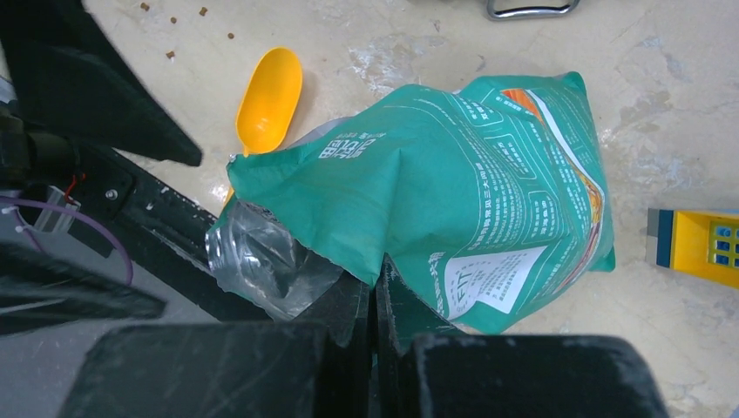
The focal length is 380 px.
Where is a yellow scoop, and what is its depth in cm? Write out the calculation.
Location: (270, 99)
Edges: (245, 93), (294, 112)
Span in the image = sqrt((294 - 245)^2 + (112 - 93)^2) = 53 px
Actual span ≈ 5.8 cm
Distance = focal length * actual span / span in the image = 380 * 5.8 / 53 = 41.6 cm
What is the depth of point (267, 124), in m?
0.455
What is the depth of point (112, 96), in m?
0.161
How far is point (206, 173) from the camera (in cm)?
49.0
